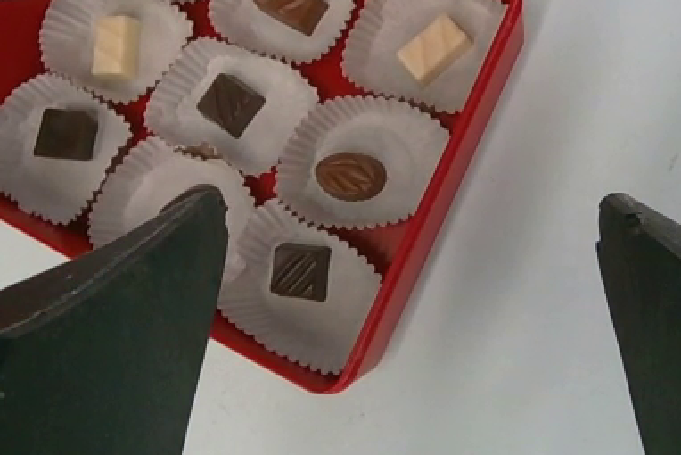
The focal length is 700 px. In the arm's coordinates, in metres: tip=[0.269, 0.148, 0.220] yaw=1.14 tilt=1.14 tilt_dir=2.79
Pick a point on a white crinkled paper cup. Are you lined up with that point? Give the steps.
White crinkled paper cup: at (52, 190)
Where the gripper would land, going straight down: (486, 259)
Error right in the picture ≈ -0.227 m
Error up in the picture ≈ 0.037 m
Picture right, in the arm's axes = (cos(yaw), sin(yaw)) = (cos(1.14), sin(1.14)) = (0.418, 0.909)
Picture up, in the arm's axes = (-sin(yaw), cos(yaw)) = (-0.909, 0.418)
Move = error right × picture right + error up × picture up = -0.227 × (0.418, 0.909) + 0.037 × (-0.909, 0.418) = (-0.129, -0.191) m
Goal = tip + move = (0.269, 0.148) + (-0.129, -0.191) = (0.140, -0.043) m
Distance to move = √((-0.129)² + (-0.191)²) = 0.230 m
Lined up (within 0.02 m)? 0.230 ≥ 0.02, so no
